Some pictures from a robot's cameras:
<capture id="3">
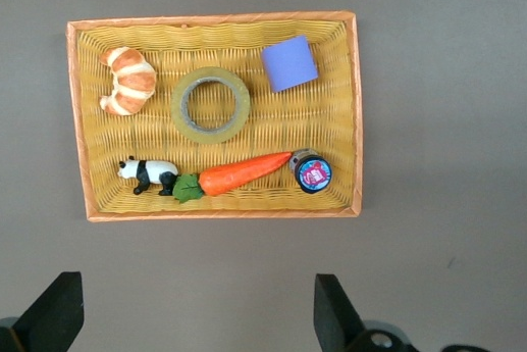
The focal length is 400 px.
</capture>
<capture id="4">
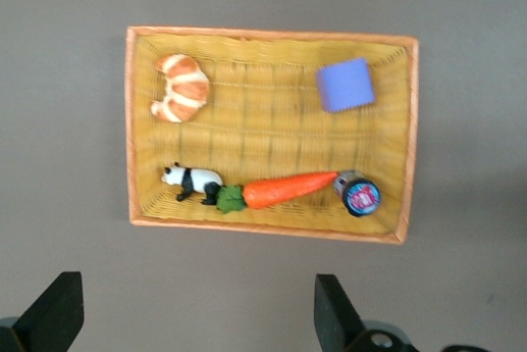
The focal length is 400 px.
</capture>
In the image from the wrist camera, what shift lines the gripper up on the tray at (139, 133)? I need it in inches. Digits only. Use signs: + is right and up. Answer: (-4.5, 1.8)
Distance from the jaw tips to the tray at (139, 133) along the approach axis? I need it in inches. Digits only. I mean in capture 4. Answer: 16.6
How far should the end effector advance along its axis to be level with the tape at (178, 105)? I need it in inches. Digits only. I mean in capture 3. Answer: 15.9
